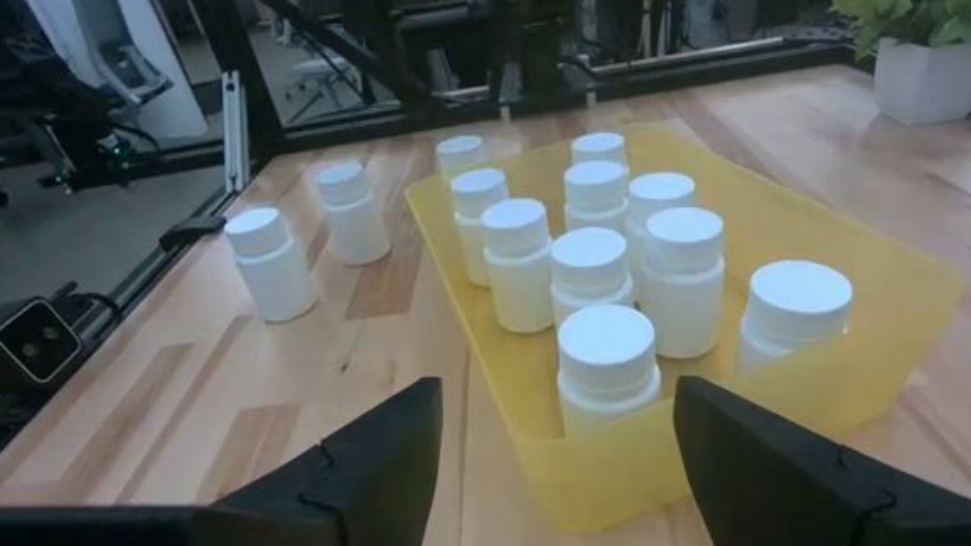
[request] The cap near (683, 240) within 8 centimetres of the fingers' ends?
[reply] No
[request] how much further forward from fingertips to the yellow basket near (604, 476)
In centimetres, please. Round it. Leave out the unit.
[reply] 6
[request] So if I just push forward from here, do I pass within 2.2 centimetres of the bottle near (515, 218)?
[reply] Yes
[request] Right or left: which way to slide the gripper toward the yellow basket?
[reply] right
